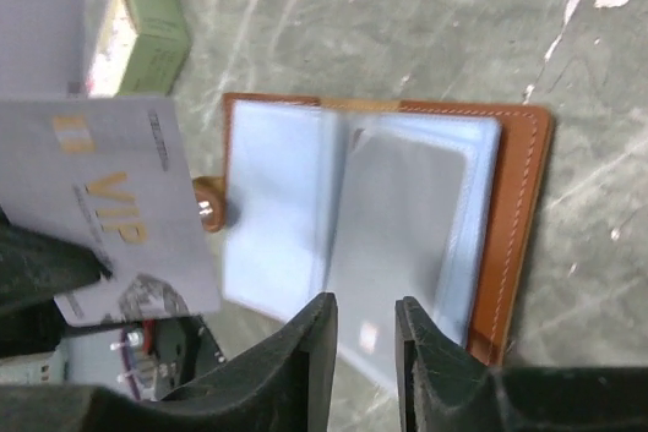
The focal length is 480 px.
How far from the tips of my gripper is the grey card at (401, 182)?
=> 4.3 centimeters
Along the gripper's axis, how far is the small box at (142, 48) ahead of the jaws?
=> 19.5 centimeters
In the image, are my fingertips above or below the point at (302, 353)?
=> Above
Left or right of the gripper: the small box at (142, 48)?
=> Left
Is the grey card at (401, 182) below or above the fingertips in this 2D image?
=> Above
